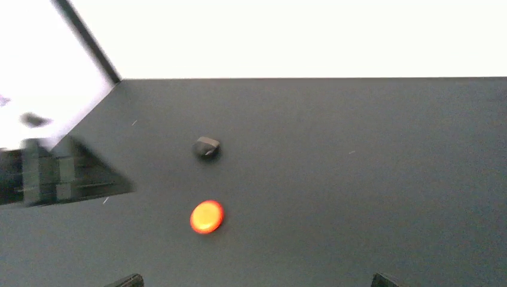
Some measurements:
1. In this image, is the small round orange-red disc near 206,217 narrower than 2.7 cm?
Nope
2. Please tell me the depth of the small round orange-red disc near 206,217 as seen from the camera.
From the viewpoint of this photo, the small round orange-red disc near 206,217 is 399 mm away.
